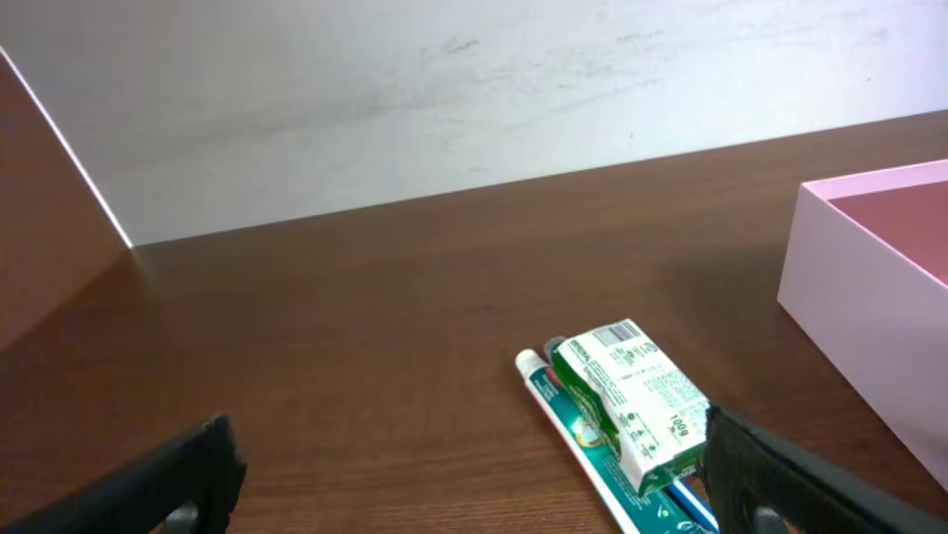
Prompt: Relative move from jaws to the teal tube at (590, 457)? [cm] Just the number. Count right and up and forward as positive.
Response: (+6.2, -13.1, +11.5)

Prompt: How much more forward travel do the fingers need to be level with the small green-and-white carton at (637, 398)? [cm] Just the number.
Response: 11.9

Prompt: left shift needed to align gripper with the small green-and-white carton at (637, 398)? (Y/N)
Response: N.

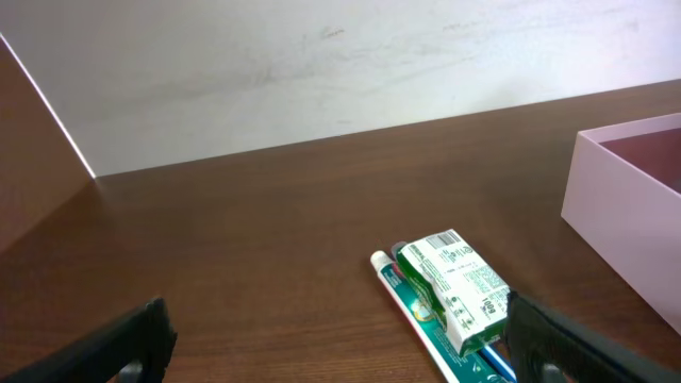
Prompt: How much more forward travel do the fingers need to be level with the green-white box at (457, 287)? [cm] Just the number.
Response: 11.8

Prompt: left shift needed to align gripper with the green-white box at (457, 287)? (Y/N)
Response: N.

